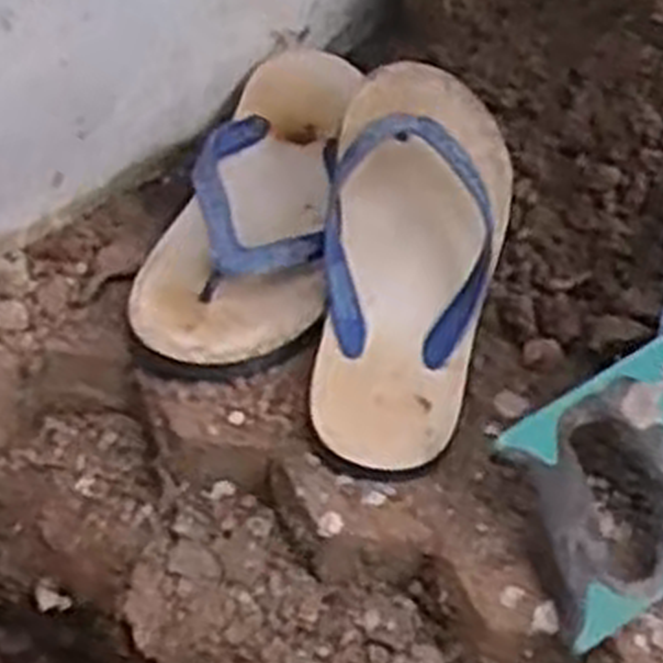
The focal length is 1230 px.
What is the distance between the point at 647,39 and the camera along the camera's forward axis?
2.473ft

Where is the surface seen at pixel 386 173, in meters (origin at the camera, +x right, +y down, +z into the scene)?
(0.033, -0.094, 0.731)

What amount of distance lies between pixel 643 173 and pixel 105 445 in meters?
0.358

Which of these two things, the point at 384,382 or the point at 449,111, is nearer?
the point at 384,382

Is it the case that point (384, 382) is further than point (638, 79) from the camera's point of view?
No

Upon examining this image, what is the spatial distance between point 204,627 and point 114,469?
11.2 centimetres

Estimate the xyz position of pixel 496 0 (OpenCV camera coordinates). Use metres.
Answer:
(0.116, -0.232, 0.855)

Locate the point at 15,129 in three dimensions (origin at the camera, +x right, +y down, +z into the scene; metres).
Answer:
(-0.176, -0.113, 0.698)

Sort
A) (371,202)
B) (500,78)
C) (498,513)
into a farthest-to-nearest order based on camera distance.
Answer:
(500,78)
(371,202)
(498,513)

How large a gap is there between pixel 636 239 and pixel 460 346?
131 mm

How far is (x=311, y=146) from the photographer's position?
0.815 metres

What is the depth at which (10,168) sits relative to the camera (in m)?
0.710

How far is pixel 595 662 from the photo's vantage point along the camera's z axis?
0.604m

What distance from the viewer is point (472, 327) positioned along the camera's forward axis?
2.292 ft

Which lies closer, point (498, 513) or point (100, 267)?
point (498, 513)

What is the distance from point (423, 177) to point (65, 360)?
23.4 cm

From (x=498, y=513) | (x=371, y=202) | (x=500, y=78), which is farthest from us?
(x=500, y=78)

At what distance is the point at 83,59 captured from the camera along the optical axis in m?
0.712

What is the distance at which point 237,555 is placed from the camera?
2.253ft

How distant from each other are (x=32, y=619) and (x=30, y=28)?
36.0 cm

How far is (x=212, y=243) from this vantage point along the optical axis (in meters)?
0.701

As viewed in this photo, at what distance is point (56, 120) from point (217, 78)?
0.451ft

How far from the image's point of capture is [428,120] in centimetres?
72.7
